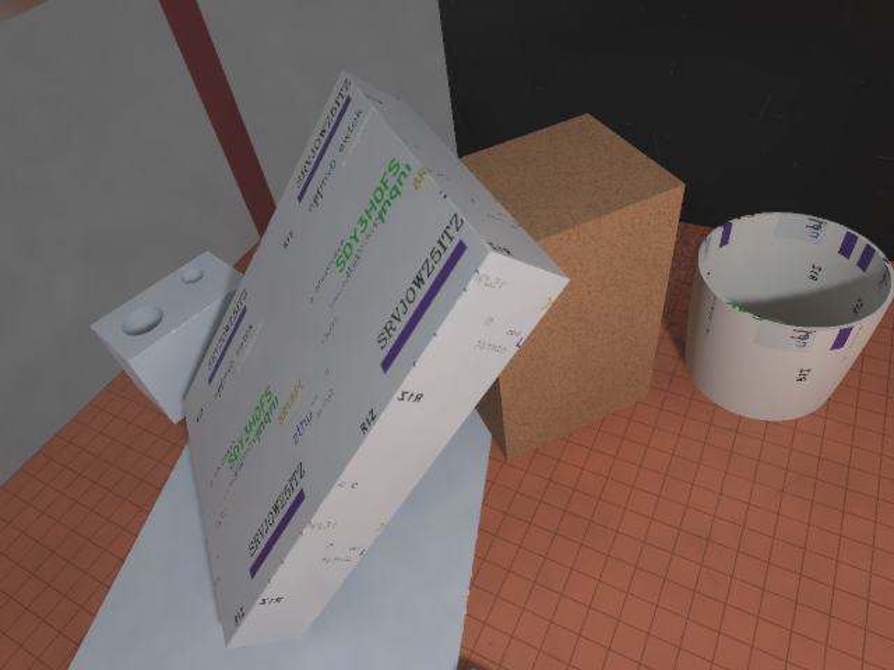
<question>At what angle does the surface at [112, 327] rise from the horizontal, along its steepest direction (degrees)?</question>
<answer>0</answer>
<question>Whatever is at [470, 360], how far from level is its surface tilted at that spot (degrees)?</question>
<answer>90</answer>
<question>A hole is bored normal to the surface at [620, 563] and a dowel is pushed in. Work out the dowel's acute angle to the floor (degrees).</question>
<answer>90</answer>
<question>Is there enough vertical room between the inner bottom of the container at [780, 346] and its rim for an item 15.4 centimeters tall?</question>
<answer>No</answer>
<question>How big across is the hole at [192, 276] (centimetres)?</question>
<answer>1.6</answer>
